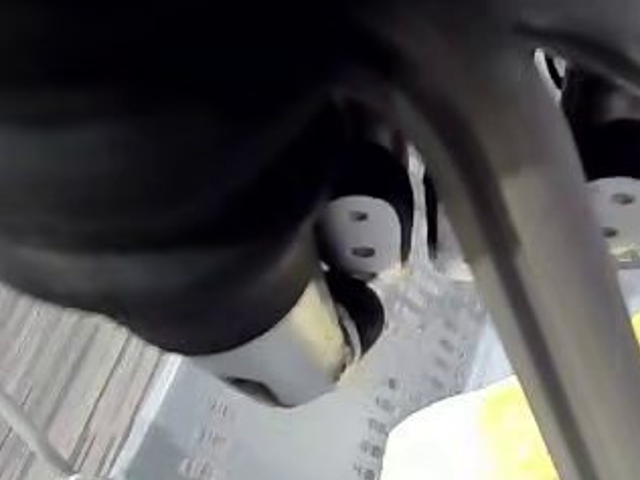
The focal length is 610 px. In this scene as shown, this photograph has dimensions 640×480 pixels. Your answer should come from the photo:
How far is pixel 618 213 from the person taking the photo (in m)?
0.094

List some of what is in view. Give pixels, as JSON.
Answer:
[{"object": "yellow leafy vegetable", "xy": [503, 448]}]

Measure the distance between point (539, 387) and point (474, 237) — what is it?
21 millimetres

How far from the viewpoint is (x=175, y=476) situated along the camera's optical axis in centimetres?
26.1

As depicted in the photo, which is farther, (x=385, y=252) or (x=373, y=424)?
(x=373, y=424)

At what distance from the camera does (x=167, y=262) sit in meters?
0.075

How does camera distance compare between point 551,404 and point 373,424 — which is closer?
point 551,404

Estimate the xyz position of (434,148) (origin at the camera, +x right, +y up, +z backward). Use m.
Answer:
(0.013, 0.010, -0.067)

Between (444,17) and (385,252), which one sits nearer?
(444,17)

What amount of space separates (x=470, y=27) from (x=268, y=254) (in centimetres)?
3.5

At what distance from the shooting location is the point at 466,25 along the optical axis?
0.062m

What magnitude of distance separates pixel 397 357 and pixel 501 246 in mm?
307

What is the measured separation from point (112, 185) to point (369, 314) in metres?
0.066

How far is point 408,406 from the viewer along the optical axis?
14.56 inches

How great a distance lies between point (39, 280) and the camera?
3.06 inches

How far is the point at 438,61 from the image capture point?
0.207 ft

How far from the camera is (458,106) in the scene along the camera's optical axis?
0.211ft

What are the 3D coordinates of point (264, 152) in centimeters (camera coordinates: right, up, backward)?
(-0.6, 0.9, -6.8)
